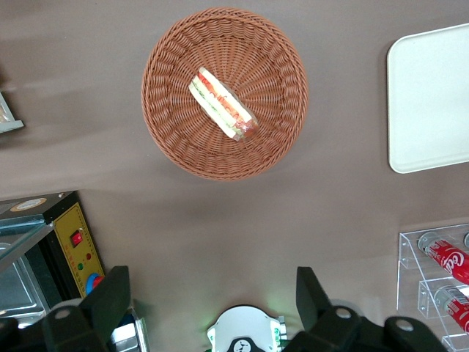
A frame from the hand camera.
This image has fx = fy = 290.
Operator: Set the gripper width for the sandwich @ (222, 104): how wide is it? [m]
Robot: roughly 0.053 m
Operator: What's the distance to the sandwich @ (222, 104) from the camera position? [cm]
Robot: roughly 45.7 cm
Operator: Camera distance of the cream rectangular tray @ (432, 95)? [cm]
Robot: roughly 55.1 cm
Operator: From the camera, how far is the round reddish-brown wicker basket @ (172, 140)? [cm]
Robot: roughly 53.8 cm
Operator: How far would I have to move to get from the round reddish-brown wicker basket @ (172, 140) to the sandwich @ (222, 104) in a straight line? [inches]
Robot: roughly 5.3 in
